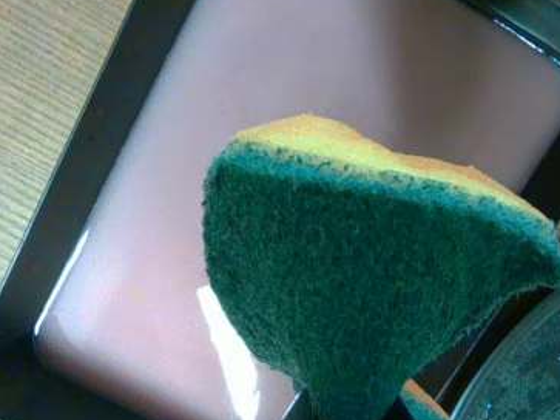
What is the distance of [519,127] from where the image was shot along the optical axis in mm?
223

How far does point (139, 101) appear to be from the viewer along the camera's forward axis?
0.239 metres

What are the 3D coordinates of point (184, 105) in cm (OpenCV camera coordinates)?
(-4.3, -4.8, 24.1)

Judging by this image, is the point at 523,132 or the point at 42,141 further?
the point at 42,141

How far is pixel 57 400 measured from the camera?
0.855ft

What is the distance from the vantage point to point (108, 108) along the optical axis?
221 mm

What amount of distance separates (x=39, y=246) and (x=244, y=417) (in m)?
0.131

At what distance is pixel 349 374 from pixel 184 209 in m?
0.185

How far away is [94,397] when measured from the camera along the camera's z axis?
0.889ft

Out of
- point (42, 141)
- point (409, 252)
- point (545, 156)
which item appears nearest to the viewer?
point (409, 252)

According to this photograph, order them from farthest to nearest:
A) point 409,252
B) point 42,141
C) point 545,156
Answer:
1. point 42,141
2. point 545,156
3. point 409,252

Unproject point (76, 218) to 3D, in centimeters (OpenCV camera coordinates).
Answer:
(-9.3, 0.4, 24.7)

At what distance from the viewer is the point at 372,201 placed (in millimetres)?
69

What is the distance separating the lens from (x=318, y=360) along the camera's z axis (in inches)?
2.99

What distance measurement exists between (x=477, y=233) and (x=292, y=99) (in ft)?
0.575

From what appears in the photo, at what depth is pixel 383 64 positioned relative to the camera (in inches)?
8.93

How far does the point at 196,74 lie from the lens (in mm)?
238

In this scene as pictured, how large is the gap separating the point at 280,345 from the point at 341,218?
0.085 feet

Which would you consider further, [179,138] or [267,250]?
[179,138]

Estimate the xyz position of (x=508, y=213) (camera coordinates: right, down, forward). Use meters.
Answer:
(0.033, 0.000, 0.070)

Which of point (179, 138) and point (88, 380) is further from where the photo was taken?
point (88, 380)

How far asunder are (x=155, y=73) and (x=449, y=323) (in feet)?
0.649

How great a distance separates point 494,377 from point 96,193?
218mm
